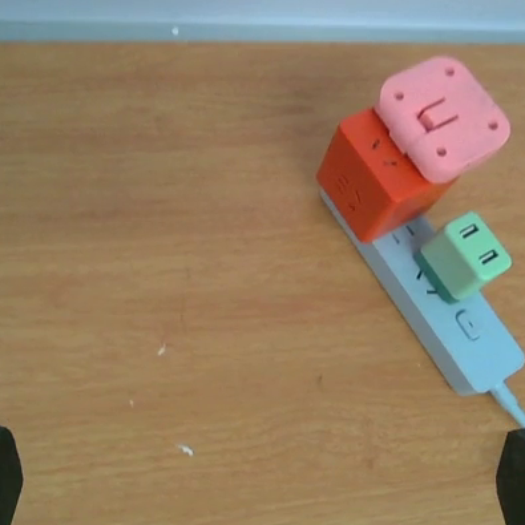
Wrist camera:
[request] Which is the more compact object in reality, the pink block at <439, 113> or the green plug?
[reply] The green plug
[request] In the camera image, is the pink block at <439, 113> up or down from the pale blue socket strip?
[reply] Up
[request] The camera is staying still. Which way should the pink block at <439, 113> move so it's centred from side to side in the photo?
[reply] Left
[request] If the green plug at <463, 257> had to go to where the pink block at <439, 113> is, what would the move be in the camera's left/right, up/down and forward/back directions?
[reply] Left 1.7 cm, up 7.8 cm, back 1.0 cm
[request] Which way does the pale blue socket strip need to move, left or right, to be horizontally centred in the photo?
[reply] Left
